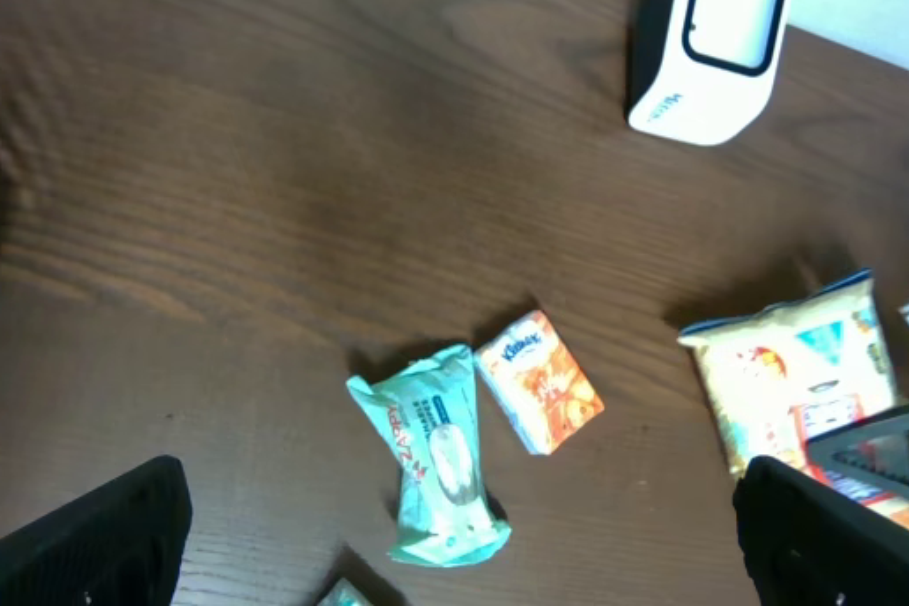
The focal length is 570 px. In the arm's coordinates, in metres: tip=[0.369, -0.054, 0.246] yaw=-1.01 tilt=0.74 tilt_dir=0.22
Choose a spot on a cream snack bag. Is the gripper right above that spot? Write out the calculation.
Cream snack bag: pixel (795, 367)
Going straight down, the gripper lands at: (328, 443)
Offset right in the image ≈ 0.289 m
Offset up in the image ≈ 0.049 m
Image right, in the arm's axes = (cos(yaw), sin(yaw)) = (cos(-1.01), sin(-1.01)) = (0.532, -0.847)
Image up, in the arm's axes = (-sin(yaw), cos(yaw)) = (0.847, 0.532)
Move = offset right × image right + offset up × image up = 0.289 × (0.532, -0.847) + 0.049 × (0.847, 0.532) = (0.195, -0.219) m
New position = tip + move = (0.369, -0.054) + (0.195, -0.219) = (0.564, -0.273) m
Length of the move = √(0.195² + (-0.219)²) = 0.293 m
Lined up (within 0.02 m)? 0.293 ≥ 0.02, so no
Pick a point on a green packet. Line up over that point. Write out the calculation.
Green packet: pixel (420, 406)
Going straight down, the gripper lands at: (328, 443)
Offset right in the image ≈ 0.045 m
Offset up in the image ≈ 0.021 m
Image right, in the arm's axes = (cos(yaw), sin(yaw)) = (cos(-1.01), sin(-1.01)) = (0.532, -0.847)
Image up, in the arm's axes = (-sin(yaw), cos(yaw)) = (0.847, 0.532)
Move = offset right × image right + offset up × image up = 0.045 × (0.532, -0.847) + 0.021 × (0.847, 0.532) = (0.042, -0.027) m
New position = tip + move = (0.369, -0.054) + (0.042, -0.027) = (0.411, -0.081) m
Length of the move = √(0.042² + (-0.027)²) = 0.050 m
Already lined up (within 0.02 m)? 0.050 ≥ 0.02, so no
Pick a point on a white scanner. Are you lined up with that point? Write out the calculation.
White scanner: pixel (709, 30)
Going straight down, the gripper lands at: (328, 443)
Offset right in the image ≈ 0.228 m
Offset up in the image ≈ 0.270 m
Image right, in the arm's axes = (cos(yaw), sin(yaw)) = (cos(-1.01), sin(-1.01)) = (0.532, -0.847)
Image up, in the arm's axes = (-sin(yaw), cos(yaw)) = (0.847, 0.532)
Move = offset right × image right + offset up × image up = 0.228 × (0.532, -0.847) + 0.270 × (0.847, 0.532) = (0.350, -0.049) m
New position = tip + move = (0.369, -0.054) + (0.350, -0.049) = (0.719, -0.103) m
Length of the move = √(0.350² + (-0.049)²) = 0.353 m
Lined up (within 0.02 m)? 0.353 ≥ 0.02, so no
